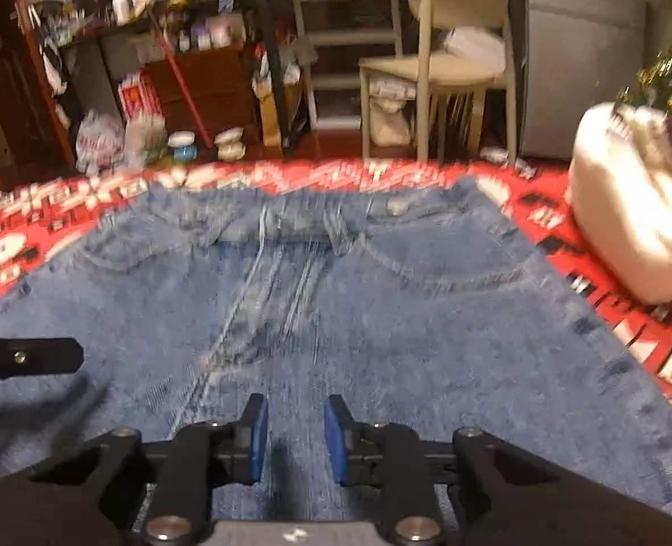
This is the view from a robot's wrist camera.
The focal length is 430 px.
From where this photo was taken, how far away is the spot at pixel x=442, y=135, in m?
1.478m

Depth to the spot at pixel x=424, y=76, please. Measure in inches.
37.0in

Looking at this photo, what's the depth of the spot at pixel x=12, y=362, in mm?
144mm

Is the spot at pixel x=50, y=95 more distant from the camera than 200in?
no

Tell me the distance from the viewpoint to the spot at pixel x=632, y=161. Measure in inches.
9.0in

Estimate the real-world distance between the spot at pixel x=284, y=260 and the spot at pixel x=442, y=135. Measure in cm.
136.7cm

